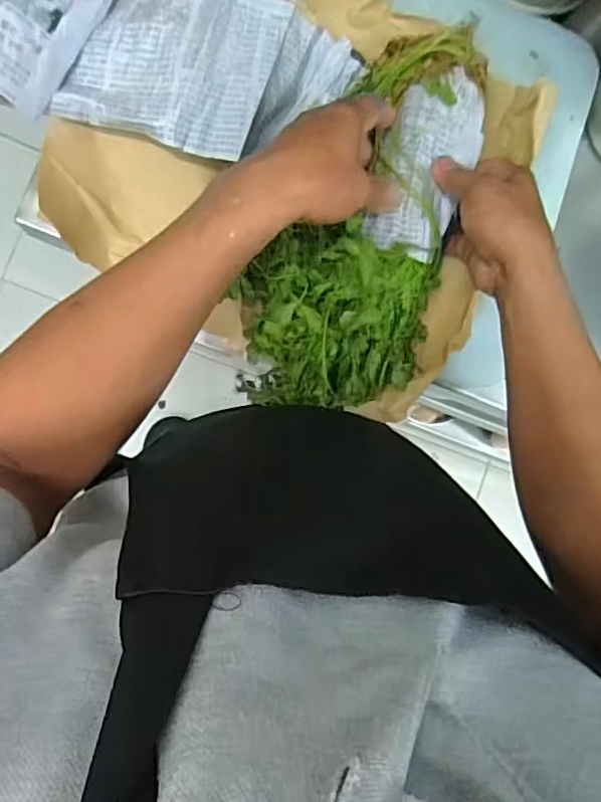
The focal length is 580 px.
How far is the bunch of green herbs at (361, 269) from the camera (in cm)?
44.9
